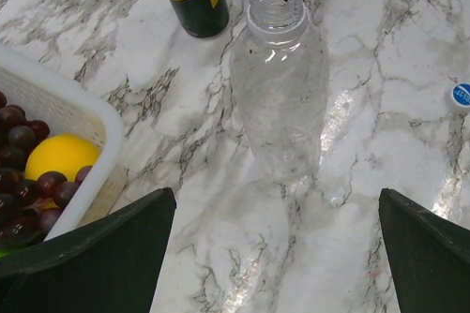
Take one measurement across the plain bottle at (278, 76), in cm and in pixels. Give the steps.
Physical size: about 6.0 cm
Endpoints: (230, 76), (327, 76)
Apparent size = 327 - 230 = 97 px
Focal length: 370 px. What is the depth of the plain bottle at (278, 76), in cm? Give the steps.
Distance = focal length * physical size / apparent size = 370 * 6.0 / 97 = 22.9 cm
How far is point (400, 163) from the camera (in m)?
0.366
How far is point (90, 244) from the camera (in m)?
0.090
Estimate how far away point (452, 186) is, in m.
0.357
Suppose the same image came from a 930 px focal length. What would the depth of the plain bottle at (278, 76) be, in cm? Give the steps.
Distance = focal length * physical size / apparent size = 930 * 6.0 / 97 = 57.5 cm
